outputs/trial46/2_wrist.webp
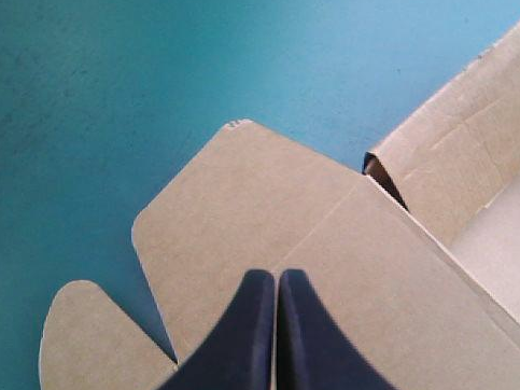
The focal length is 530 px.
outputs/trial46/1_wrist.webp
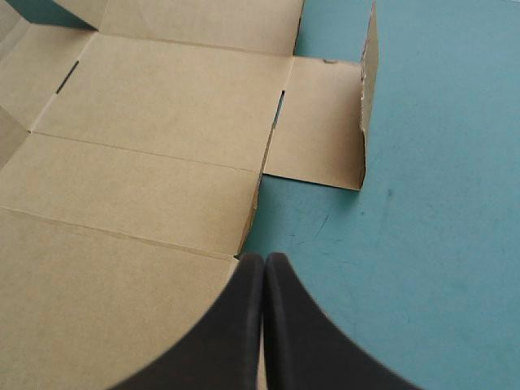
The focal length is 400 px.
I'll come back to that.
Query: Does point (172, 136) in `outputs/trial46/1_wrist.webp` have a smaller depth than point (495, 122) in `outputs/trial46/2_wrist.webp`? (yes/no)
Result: No.
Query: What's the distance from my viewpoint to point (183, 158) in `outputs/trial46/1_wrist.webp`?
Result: Roughly 17.2 inches.
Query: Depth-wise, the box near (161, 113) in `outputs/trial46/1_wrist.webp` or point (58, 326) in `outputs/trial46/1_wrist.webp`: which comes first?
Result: Point (58, 326) in `outputs/trial46/1_wrist.webp`.
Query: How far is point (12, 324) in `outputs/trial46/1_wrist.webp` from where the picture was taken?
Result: Roughly 13.9 inches.
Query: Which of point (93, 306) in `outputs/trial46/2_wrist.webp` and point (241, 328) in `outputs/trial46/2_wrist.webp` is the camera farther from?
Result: Point (93, 306) in `outputs/trial46/2_wrist.webp`.
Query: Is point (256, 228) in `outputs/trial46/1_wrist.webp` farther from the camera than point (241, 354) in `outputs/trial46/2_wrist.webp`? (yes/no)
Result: Yes.
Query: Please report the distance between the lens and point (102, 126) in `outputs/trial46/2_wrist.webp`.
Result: Roughly 18.2 inches.
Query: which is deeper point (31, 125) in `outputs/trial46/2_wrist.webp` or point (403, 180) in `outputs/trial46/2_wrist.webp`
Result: Point (31, 125) in `outputs/trial46/2_wrist.webp`.
